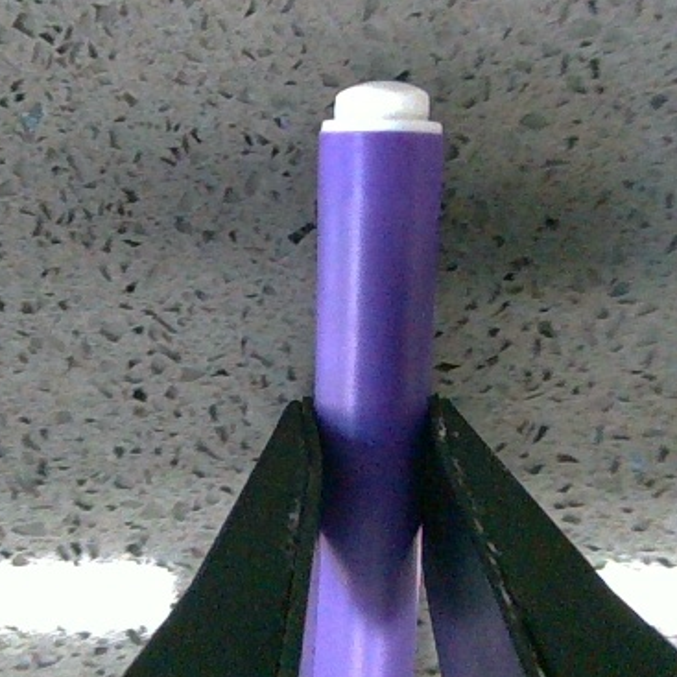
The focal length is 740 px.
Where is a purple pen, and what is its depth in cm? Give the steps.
Position in the image: (382, 142)
Opposite edges: (313, 393), (428, 397)
Apparent span = √((428 − 313)² + (397 − 393)²) = 115 px
Real span ≈ 1.5 cm
Distance from the camera = focal length × real span ÷ apparent span = 740 × 1.5 ÷ 115 = 9.7 cm
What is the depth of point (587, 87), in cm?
9.9
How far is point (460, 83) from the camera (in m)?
0.099
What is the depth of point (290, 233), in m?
0.103
